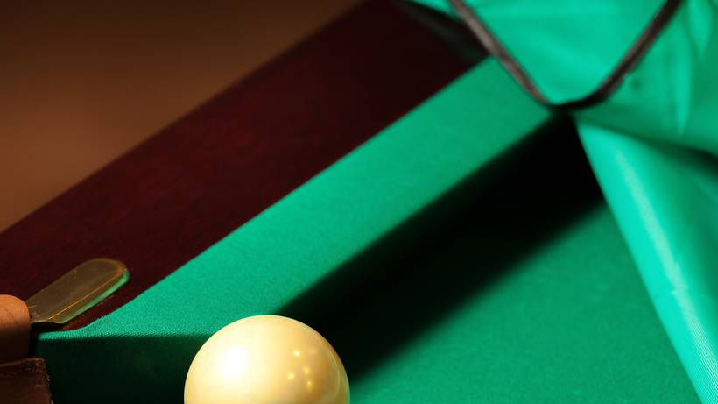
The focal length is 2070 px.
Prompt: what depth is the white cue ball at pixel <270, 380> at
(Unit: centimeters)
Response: 86.6

